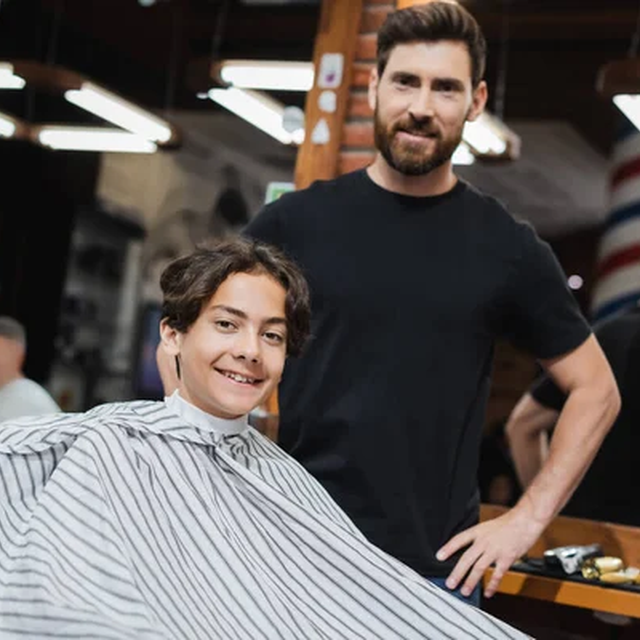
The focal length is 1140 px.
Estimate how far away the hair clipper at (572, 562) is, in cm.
258.6
